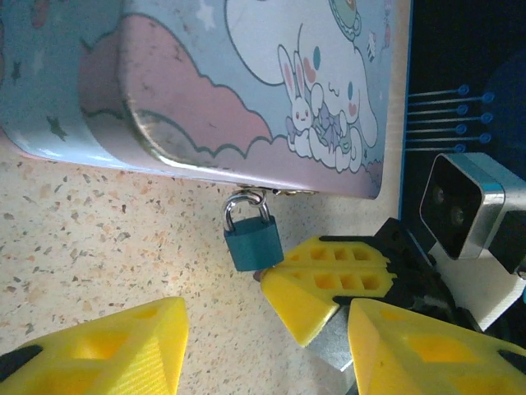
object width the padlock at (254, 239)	0.024 m
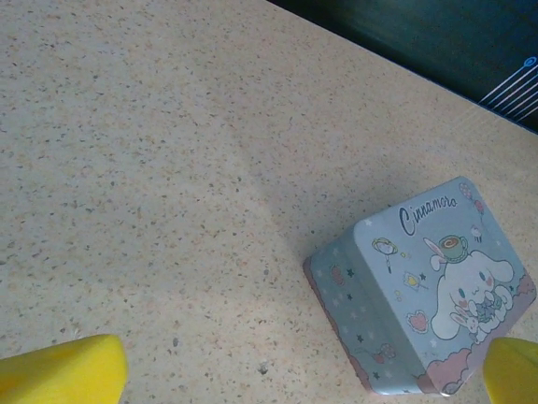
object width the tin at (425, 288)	0.128 m
